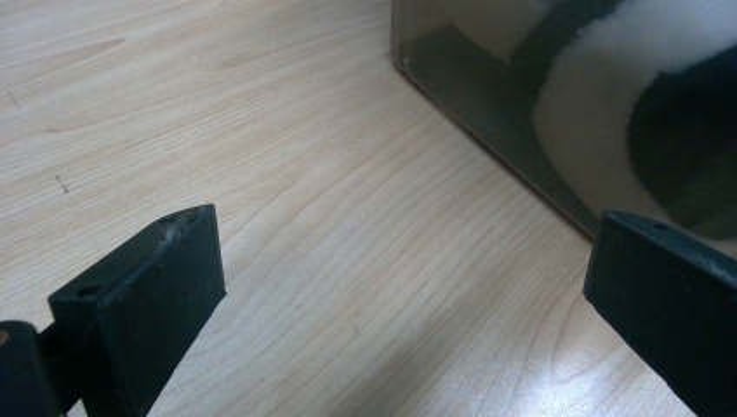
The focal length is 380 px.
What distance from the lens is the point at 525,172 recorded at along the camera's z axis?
0.595ft

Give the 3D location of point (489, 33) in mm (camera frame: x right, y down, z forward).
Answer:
(51, -75, 160)

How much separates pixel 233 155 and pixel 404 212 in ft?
0.284

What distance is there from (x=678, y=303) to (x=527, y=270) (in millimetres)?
97

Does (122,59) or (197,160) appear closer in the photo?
(197,160)

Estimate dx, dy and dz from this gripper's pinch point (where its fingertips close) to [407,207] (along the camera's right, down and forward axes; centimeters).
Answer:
(0.8, -0.8, 6.2)

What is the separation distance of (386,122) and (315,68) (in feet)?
0.190

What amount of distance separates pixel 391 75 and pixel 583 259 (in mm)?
143

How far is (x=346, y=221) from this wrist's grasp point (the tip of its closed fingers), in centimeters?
5.8

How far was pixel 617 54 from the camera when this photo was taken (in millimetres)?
123

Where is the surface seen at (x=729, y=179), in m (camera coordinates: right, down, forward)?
(0.111, -0.009, 0.115)

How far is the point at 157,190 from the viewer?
0.554ft

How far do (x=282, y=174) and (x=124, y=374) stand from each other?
0.416 feet

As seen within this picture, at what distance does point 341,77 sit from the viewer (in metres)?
0.220

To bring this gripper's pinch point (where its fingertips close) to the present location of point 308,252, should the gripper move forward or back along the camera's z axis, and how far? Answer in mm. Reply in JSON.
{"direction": "forward", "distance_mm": 45}

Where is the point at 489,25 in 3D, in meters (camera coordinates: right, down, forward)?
(0.051, -0.077, 0.158)

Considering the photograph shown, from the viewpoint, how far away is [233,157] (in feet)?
0.598

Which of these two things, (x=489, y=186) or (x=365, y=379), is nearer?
(x=365, y=379)

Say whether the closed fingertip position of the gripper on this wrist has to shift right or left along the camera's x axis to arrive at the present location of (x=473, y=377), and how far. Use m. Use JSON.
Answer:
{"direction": "right", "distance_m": 0.029}

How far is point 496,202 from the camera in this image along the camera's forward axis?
181 millimetres

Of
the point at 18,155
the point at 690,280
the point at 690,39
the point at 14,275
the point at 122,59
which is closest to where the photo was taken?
the point at 690,280

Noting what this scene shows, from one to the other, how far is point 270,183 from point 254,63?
0.088m

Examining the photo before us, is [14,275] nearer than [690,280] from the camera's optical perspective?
No

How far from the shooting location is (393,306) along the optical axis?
5.89 inches

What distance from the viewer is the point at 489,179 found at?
188mm

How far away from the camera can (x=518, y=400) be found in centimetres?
13.5

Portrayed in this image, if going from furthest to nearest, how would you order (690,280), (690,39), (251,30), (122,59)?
(251,30) > (122,59) > (690,39) > (690,280)
